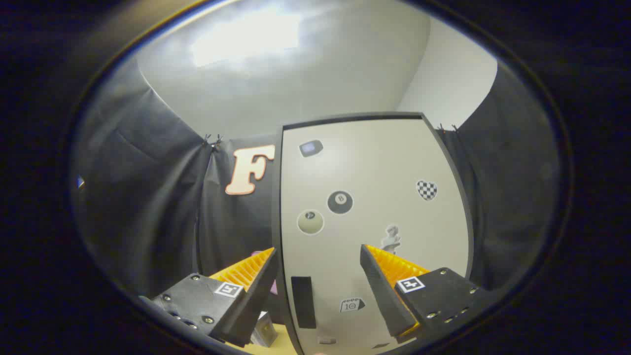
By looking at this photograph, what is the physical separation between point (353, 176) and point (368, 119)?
164 mm

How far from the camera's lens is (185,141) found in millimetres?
548

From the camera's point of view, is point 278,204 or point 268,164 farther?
point 268,164

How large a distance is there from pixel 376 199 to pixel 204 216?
0.720 m

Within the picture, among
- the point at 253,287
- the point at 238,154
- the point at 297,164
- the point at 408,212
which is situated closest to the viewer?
the point at 253,287

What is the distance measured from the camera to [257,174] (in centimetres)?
68.9

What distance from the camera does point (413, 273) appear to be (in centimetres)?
7.6

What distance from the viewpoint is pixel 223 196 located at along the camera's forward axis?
64.0 centimetres

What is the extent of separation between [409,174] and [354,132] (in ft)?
0.440

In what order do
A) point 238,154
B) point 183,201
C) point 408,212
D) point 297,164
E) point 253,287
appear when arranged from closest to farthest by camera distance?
point 253,287, point 408,212, point 297,164, point 183,201, point 238,154

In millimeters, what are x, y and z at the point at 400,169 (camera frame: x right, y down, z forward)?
(127, -26, 231)

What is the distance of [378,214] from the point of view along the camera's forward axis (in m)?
0.204

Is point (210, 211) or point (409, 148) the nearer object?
point (409, 148)

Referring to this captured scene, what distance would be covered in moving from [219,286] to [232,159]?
2.638 feet

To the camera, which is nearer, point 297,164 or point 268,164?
point 297,164

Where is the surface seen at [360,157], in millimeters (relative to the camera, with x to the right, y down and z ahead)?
(67, -51, 255)

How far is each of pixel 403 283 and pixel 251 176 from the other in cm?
72.3

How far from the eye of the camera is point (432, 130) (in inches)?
10.29

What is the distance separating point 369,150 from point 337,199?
11.3 centimetres

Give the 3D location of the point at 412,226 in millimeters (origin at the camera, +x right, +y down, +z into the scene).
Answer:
(125, 65, 186)

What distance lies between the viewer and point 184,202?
527 millimetres

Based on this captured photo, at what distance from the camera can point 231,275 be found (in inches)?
3.12

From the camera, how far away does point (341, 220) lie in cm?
20.9
